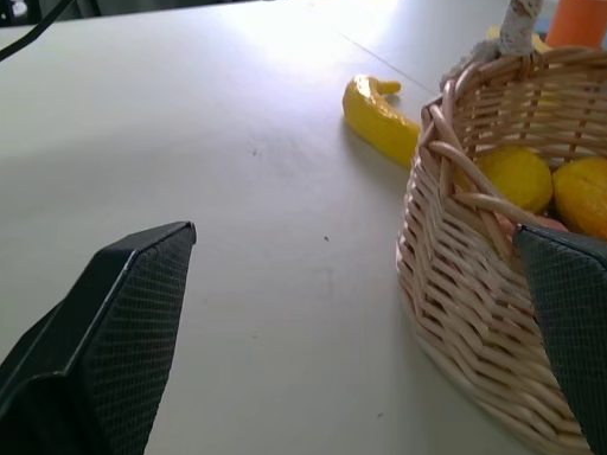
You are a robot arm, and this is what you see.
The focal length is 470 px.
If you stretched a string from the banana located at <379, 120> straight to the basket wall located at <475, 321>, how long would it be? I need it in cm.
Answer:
About 19.9 centimeters.
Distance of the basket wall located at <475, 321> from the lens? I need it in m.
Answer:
That's 0.187 meters.
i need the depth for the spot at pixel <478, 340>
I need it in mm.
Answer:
Close to 189 millimeters.
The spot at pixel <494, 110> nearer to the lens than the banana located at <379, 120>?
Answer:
Yes
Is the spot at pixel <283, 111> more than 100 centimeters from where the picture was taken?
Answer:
No
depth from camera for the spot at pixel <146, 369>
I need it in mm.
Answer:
It's about 76 millimeters away.
